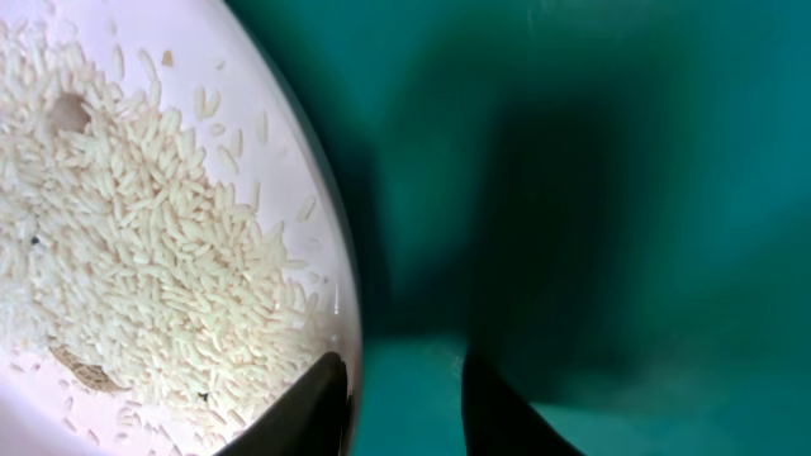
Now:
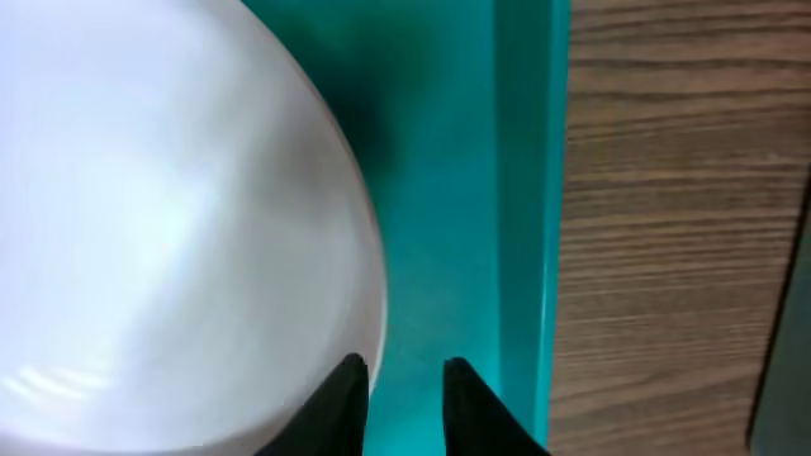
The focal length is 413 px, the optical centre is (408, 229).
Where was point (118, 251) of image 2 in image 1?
[242, 114]
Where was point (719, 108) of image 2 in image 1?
out of view
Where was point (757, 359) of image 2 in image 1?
out of view
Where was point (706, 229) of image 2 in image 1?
out of view
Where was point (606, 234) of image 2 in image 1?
out of view
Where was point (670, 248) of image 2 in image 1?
out of view
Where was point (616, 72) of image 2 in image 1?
out of view
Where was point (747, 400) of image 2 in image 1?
out of view
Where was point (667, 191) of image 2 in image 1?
out of view
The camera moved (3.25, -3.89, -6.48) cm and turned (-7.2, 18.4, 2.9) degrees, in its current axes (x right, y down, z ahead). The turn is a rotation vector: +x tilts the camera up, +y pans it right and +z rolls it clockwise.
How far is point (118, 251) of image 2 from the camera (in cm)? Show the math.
In image 1: (242, 114)
Lens distortion: small
With the camera's turn undone = (242, 114) rotated by (7.2, -18.4, -2.9) degrees = (33, 37)
Parallax in y = 37 - 251 = -214 px
Pixels from centre = 37 - 229 = -192 px
Depth = (focal length × move down - pixels from centre × move ahead) / parallax = (413 × (-3.89) - (-192) × (-6.48)) / (-214) = (-1606.57 - 1244.16) / (-214) = -2850.73 / (-214) = 13.3 cm
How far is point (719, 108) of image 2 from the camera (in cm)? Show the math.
In image 1: out of view, so can't triangulate
Estimated depth ≈ 12.9 cm
